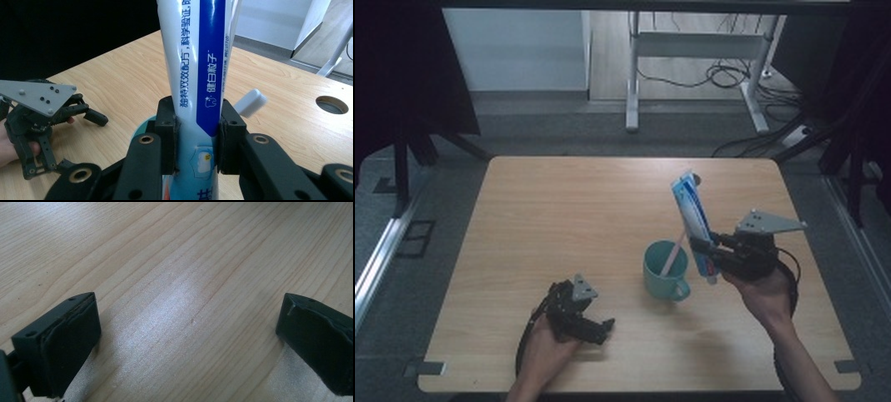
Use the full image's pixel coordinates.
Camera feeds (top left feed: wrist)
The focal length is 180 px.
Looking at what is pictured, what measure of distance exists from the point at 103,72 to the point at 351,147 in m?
0.524

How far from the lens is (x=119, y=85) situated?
0.433 meters

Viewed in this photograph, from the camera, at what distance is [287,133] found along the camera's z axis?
0.974 ft

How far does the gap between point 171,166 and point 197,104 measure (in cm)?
2.9

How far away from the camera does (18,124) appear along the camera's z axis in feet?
0.757

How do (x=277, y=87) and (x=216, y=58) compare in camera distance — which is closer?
(x=216, y=58)

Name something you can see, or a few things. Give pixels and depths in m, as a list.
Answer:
- toothbrush (249, 102): 0.154 m
- tube (200, 63): 0.075 m

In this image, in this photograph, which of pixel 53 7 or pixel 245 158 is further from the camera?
pixel 53 7

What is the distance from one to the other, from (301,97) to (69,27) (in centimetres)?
126.9

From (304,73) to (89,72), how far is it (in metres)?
0.533

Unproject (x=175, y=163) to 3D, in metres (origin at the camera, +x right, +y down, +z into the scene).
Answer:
(0.000, 0.030, 0.085)

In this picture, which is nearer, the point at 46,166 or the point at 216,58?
the point at 216,58

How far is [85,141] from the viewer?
32.3 cm

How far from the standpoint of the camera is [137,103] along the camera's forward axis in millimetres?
382

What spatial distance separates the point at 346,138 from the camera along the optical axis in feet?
0.924

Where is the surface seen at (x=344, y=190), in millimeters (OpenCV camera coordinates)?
(48, 26, 51)

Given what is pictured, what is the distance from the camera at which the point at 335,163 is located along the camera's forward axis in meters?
0.256

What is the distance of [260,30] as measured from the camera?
155.3cm
